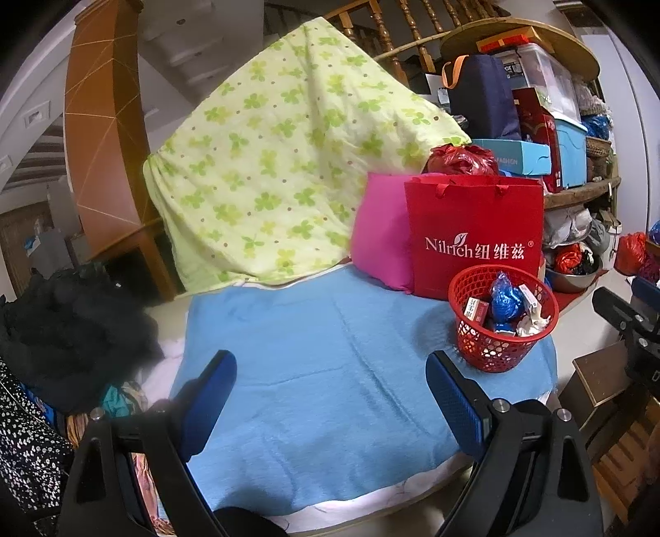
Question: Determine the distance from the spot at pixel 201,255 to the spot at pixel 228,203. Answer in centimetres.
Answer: 30.4 cm

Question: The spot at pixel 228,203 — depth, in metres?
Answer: 1.115 m

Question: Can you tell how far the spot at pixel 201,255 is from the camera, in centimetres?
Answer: 116.7 cm

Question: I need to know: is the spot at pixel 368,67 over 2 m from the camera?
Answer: No

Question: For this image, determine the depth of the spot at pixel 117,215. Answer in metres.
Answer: 0.835 m

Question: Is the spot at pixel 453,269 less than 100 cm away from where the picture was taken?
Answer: Yes

